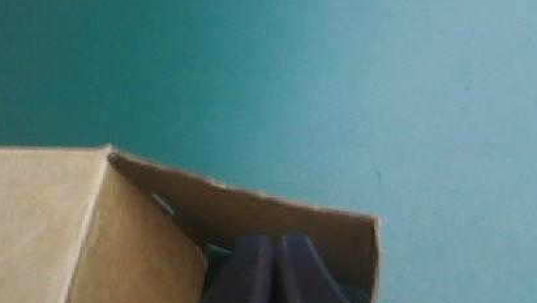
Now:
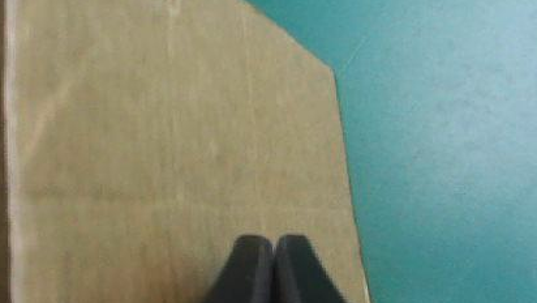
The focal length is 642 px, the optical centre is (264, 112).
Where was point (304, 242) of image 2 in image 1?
on the gripper
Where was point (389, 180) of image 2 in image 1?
out of view
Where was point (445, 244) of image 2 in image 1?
out of view
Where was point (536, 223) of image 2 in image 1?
out of view
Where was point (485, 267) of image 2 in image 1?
out of view
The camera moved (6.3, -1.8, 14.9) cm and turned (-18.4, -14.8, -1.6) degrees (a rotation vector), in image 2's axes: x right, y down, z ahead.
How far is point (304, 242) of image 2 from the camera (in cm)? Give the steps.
In image 1: it moves with the camera, so can't triangulate
Estimated depth ≈ 11.4 cm
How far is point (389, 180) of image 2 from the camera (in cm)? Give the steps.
In image 1: out of view, so can't triangulate
Estimated depth ≈ 24.4 cm
